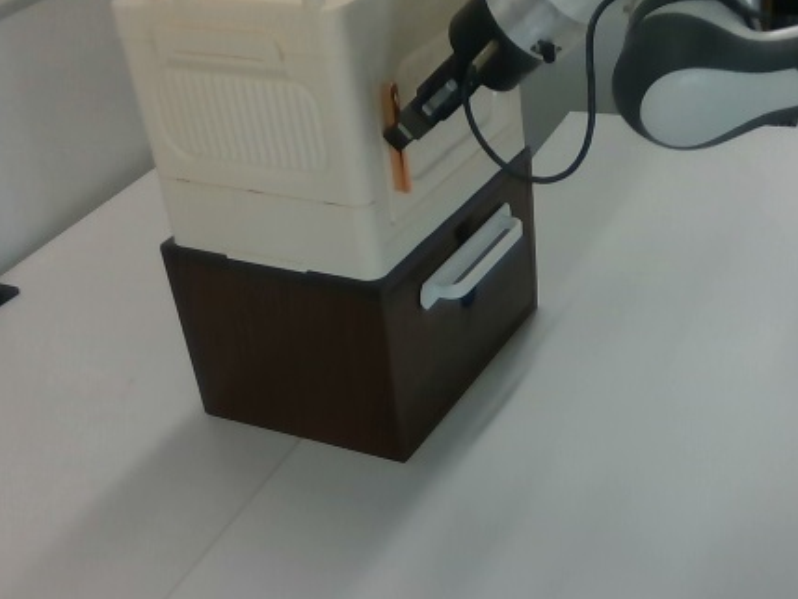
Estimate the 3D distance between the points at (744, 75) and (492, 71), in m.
0.223
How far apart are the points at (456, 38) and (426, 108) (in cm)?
6.0
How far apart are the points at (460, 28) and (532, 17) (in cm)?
7.7
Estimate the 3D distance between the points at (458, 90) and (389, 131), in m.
0.110
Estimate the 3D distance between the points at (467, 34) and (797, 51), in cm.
26.8
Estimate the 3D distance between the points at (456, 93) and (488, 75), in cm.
3.2
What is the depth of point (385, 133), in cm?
101.4
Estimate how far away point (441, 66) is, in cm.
93.9
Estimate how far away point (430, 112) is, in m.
0.922
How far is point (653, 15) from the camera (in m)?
0.799
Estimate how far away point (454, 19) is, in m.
0.912
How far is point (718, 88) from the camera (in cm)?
77.6
